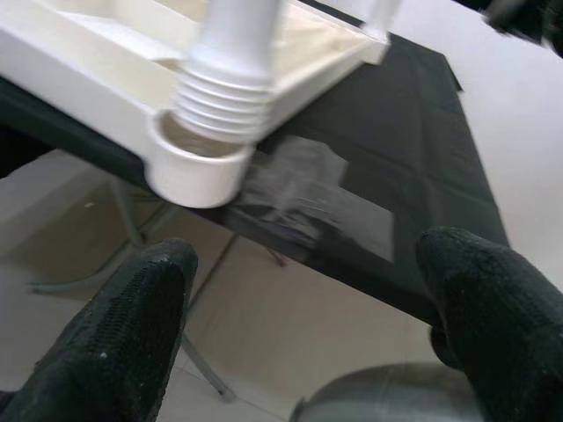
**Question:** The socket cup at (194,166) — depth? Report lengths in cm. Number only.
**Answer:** 20.9

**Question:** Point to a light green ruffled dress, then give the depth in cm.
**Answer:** light green ruffled dress not visible

